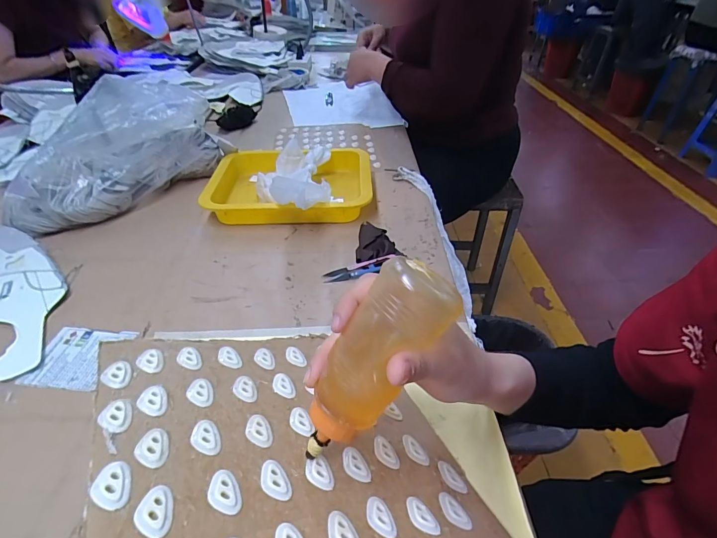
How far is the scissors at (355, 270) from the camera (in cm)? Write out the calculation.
Edge pixels: (322, 277), (399, 255)
Actual size across the view ≈ 10.2 cm
Apparent size = √((399 − 322)² + (277 − 255)²) = 80 px
Focal length ≈ 390 px
Distance = focal length × actual size ÷ apparent size = 390 × 10.2 ÷ 80 = 49.7 cm
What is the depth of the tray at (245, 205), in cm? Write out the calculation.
Edge pixels: (200, 194), (373, 189)
Actual size across the view ≈ 28.3 cm
Apparent size = √((373 − 200)² + (194 − 189)²) = 173 px
Distance = focal length × actual size ÷ apparent size = 390 × 28.3 ÷ 173 = 63.8 cm
